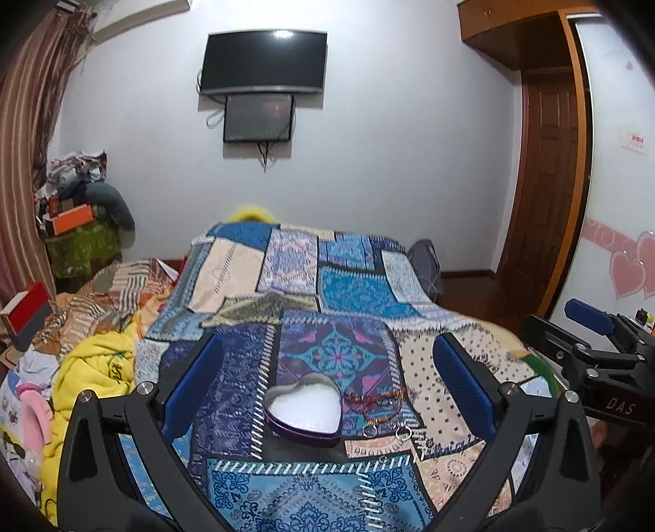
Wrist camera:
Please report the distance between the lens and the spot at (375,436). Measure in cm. 26.4 cm
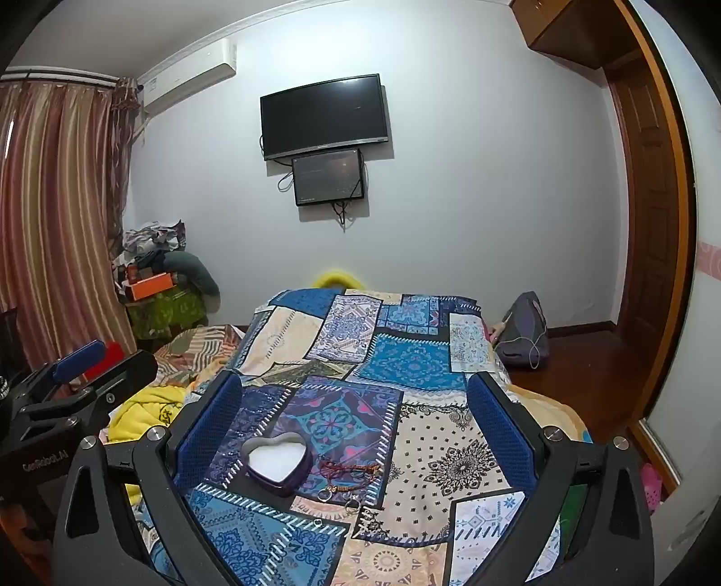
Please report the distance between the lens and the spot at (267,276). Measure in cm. 176.3 cm
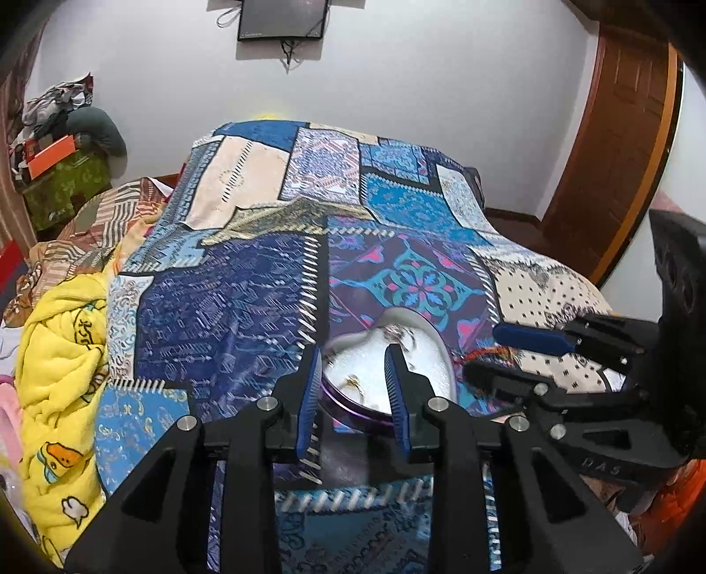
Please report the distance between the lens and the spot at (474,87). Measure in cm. 115.0 cm
